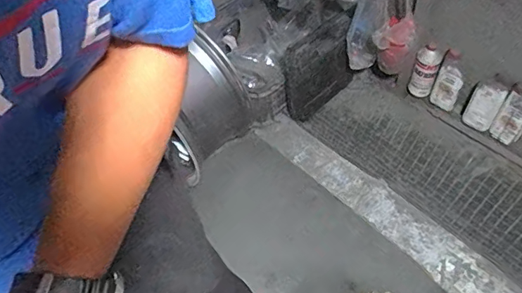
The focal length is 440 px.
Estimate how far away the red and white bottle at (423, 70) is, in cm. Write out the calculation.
Opposite edges: (434, 43), (415, 97)
Actual size ≈ 20.1 cm
Apparent size = √((434 − 415)² + (97 − 43)²) = 57 px
Depth = focal length × actual size ÷ apparent size = 440 × 20.1 ÷ 57 = 155.2 cm
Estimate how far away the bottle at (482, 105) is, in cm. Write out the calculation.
Opposite edges: (496, 81), (472, 128)
Actual size ≈ 17.8 cm
Apparent size = √((496 − 472)² + (128 − 81)²) = 53 px
Depth = focal length × actual size ÷ apparent size = 440 × 17.8 ÷ 53 = 147.8 cm
